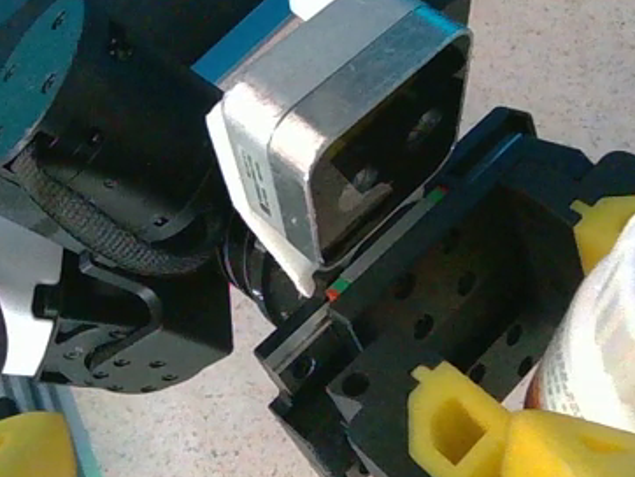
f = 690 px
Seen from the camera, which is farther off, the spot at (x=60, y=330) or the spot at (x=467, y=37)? spot at (x=60, y=330)
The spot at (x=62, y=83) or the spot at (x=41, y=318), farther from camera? spot at (x=41, y=318)
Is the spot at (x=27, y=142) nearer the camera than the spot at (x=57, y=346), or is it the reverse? spot at (x=27, y=142)
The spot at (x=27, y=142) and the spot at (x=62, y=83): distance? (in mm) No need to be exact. 19
